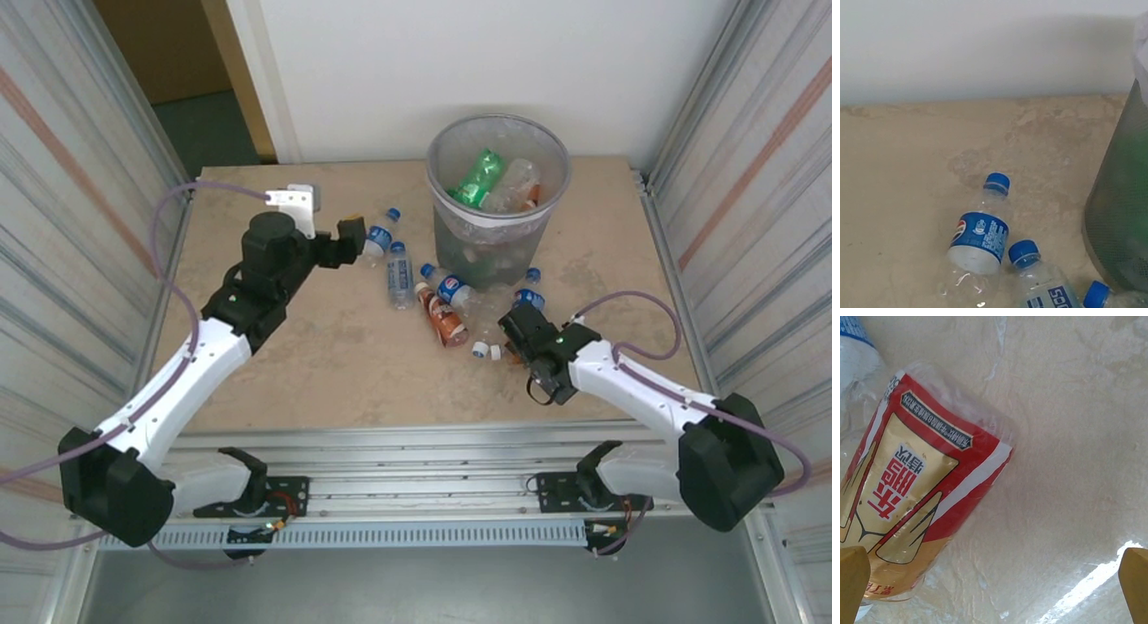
How far are the tips of the gripper jaws from the bin near 1140,188?
Options: 6 inches | 20 inches | 11 inches
Answer: 11 inches
